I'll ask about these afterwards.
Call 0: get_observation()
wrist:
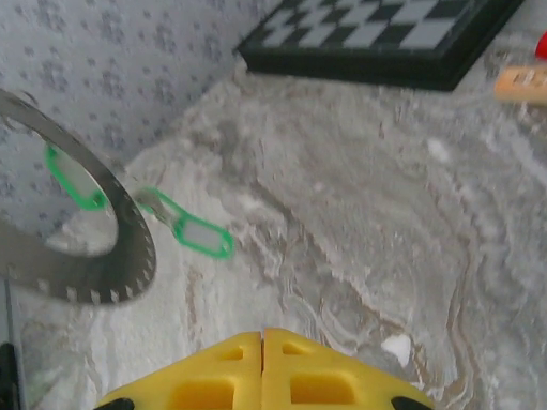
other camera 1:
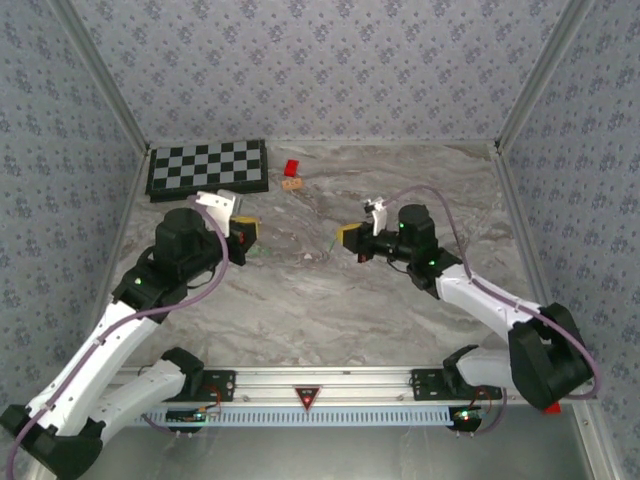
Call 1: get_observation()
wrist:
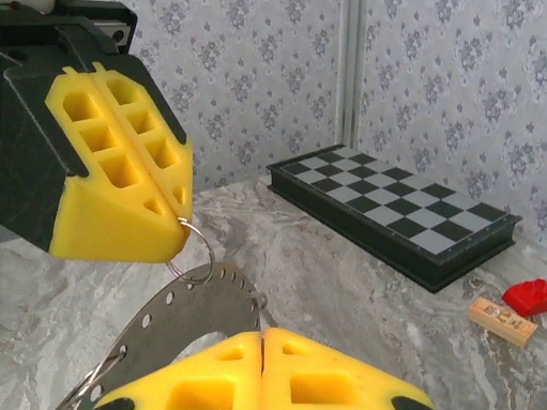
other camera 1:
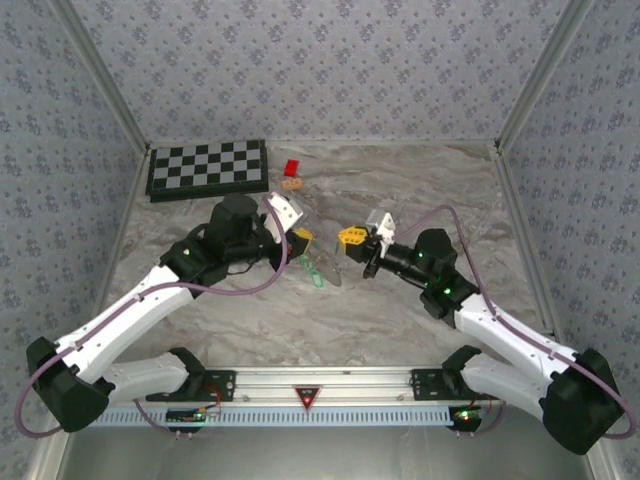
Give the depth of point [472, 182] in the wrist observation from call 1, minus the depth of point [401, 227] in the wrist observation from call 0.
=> 13.8 inches
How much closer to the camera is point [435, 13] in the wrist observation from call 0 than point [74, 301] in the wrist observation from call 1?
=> 2.8 inches
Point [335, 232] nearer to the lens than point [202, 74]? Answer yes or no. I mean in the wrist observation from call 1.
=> yes
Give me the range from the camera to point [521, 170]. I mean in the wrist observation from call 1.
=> approx. 24.0 inches
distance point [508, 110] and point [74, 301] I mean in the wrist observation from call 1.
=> approx. 25.4 inches
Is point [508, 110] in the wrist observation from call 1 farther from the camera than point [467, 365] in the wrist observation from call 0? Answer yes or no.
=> yes
